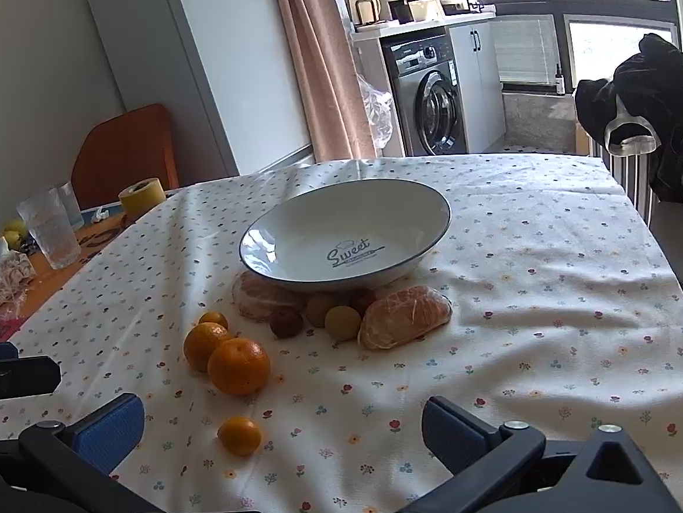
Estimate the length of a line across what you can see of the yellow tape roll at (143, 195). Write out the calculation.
True size ≈ 7.8 cm
Edge pixels: (123, 208), (162, 188)
Size in pixels = √((162 - 123)² + (208 - 188)²) = 44 px
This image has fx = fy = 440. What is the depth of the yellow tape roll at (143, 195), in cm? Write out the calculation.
Distance from the camera = focal length · true size / size in pixels = 440 · 7.8 / 44 = 78.0 cm
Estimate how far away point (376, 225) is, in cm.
45.1
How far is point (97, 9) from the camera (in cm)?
121.3
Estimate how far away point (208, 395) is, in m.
0.314
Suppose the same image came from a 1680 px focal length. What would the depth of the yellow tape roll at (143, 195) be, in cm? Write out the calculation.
Distance from the camera = focal length · true size / size in pixels = 1680 · 7.8 / 44 = 297.8 cm
